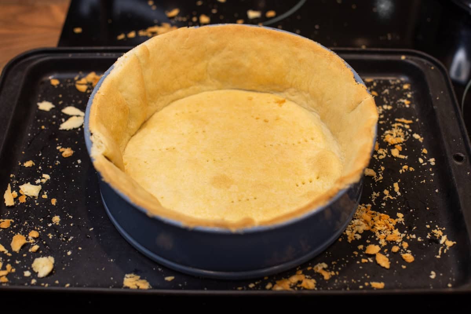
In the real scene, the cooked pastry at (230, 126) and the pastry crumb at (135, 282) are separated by 139 mm, point to point.
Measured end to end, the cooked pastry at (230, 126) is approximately 205 mm.
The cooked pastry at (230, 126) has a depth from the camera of 602 mm.
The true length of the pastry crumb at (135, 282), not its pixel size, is 19 mm.
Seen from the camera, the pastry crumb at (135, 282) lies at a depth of 533 mm.
